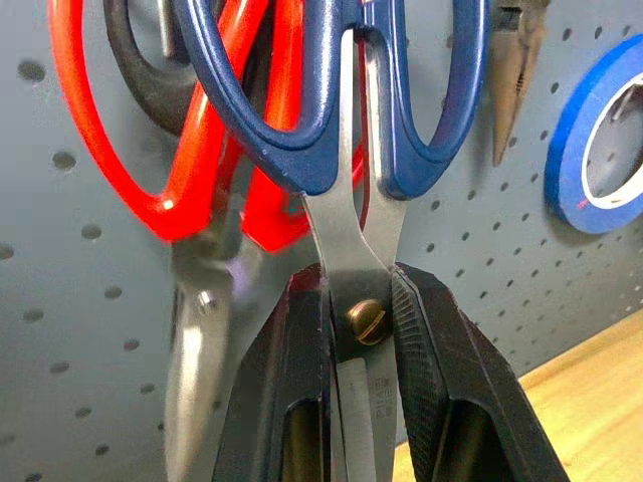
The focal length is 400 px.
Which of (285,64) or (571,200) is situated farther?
(571,200)

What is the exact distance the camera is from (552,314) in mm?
295

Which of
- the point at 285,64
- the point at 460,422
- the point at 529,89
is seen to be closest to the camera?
the point at 460,422

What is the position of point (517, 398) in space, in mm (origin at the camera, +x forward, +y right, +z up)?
(63, 31, -24)

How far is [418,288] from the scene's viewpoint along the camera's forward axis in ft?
0.272

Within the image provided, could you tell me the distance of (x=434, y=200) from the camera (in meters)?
0.189

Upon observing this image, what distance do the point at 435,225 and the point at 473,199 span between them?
25 mm

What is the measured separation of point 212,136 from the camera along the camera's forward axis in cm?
9.1

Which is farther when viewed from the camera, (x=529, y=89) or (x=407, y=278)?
(x=529, y=89)

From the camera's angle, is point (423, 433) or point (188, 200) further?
point (188, 200)

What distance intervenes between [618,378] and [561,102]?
0.253 m

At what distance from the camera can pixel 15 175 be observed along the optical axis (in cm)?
11.0

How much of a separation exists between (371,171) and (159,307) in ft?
0.331

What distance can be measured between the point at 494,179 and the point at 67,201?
18.6cm

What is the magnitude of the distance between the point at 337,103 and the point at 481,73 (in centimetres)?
4.3

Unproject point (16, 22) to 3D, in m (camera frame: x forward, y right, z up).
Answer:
(0.095, -0.074, 0.055)

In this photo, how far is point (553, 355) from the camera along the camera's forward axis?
1.082 ft

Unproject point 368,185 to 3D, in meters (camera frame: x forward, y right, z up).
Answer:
(0.088, 0.010, 0.013)

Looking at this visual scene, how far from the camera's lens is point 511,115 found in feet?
0.538

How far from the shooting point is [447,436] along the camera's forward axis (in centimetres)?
6.4

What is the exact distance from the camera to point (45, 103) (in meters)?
0.105

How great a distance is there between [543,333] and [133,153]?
1.010ft

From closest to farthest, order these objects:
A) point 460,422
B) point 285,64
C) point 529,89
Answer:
point 460,422, point 285,64, point 529,89
